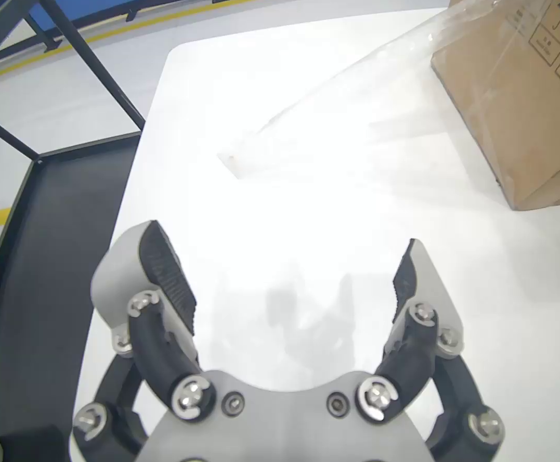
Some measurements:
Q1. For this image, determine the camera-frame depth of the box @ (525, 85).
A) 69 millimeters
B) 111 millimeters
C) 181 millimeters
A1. C) 181 millimeters

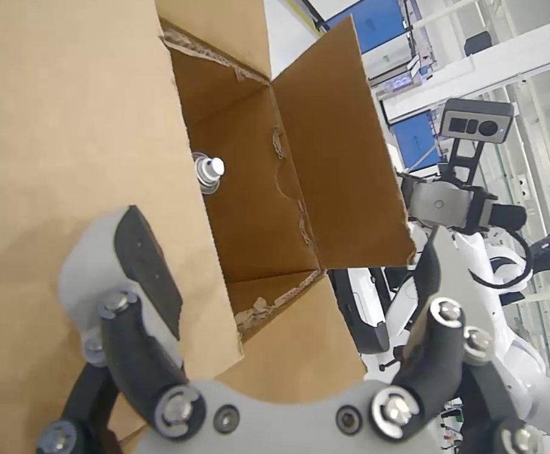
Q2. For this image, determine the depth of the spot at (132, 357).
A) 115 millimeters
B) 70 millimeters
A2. B) 70 millimeters

